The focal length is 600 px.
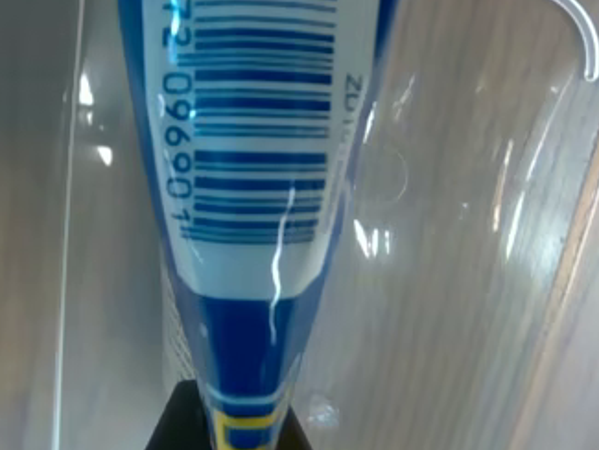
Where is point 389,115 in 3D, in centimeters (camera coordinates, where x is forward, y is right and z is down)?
(17.7, 2.6, -3.2)

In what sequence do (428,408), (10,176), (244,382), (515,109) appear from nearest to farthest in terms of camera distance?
(244,382), (515,109), (428,408), (10,176)

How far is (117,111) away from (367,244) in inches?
3.74

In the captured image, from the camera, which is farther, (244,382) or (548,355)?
(548,355)

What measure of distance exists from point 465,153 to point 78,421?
7.20 inches

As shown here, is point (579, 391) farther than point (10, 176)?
No

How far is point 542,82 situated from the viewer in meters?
0.165

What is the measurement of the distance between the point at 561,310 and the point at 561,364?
16 millimetres

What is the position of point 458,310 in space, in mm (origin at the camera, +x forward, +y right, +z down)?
(187, 47, 26)

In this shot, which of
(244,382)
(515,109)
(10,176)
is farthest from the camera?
(10,176)

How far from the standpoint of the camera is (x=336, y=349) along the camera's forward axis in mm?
200

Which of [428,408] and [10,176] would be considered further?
[10,176]

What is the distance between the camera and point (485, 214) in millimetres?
177

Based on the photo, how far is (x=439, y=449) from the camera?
0.656 ft

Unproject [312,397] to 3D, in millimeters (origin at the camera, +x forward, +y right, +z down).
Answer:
(207, 4, 59)

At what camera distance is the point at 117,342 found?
22.4cm

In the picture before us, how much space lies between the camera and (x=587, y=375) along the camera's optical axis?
0.182 m

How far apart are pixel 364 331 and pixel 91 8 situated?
0.139 metres

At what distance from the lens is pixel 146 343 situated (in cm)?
22.0

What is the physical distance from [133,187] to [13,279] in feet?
0.235

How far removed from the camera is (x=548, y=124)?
6.58 inches

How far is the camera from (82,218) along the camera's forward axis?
214mm

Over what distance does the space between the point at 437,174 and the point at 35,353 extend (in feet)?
0.568
